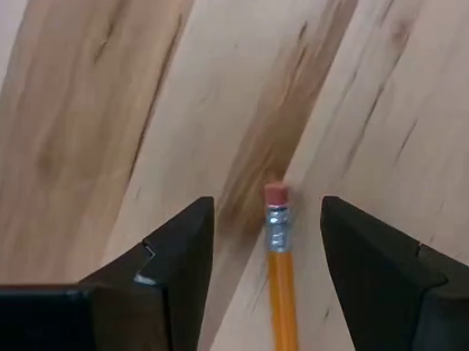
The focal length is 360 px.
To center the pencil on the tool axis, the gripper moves 0.2 centimeters to the right and 1.6 centimeters down.
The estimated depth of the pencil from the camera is 11.3 centimeters.
